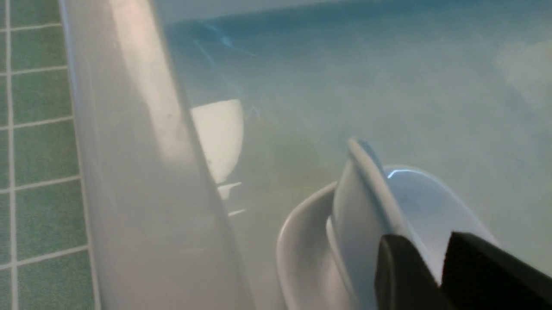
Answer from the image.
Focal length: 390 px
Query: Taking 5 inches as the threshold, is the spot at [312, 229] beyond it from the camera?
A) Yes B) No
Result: A) Yes
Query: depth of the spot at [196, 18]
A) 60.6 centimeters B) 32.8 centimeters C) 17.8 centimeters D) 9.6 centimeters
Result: B) 32.8 centimeters
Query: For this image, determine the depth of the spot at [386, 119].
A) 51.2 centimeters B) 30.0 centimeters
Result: B) 30.0 centimeters
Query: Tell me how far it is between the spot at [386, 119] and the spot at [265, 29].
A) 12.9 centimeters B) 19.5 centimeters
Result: A) 12.9 centimeters
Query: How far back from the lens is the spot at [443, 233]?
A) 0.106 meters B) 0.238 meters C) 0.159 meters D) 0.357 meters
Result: B) 0.238 meters
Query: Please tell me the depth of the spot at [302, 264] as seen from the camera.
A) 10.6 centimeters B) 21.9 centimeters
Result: B) 21.9 centimeters
